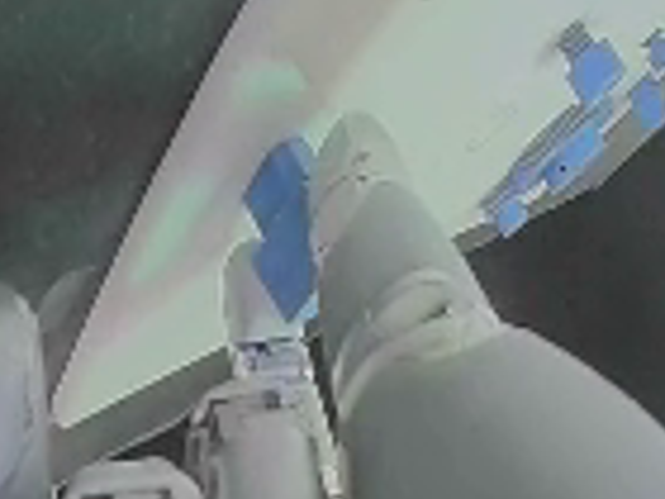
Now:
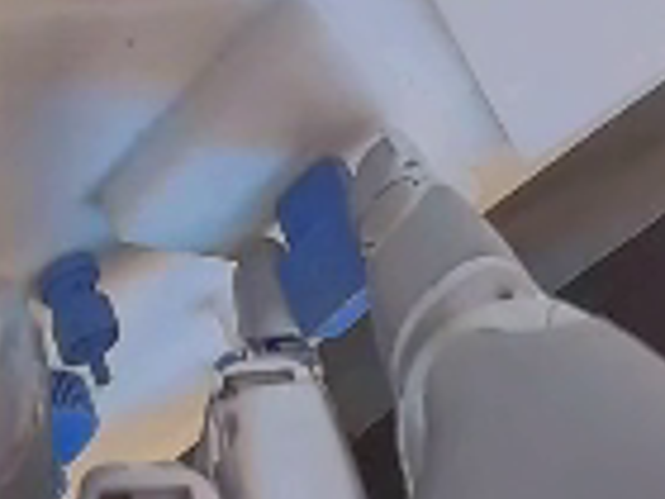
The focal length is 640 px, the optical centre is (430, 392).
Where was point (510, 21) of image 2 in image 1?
out of view
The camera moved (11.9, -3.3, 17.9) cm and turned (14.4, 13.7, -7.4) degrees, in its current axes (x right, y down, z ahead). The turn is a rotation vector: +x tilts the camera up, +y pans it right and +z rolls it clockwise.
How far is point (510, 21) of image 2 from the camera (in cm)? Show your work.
In image 1: out of view, so can't triangulate
Depth ≈ 12.5 cm
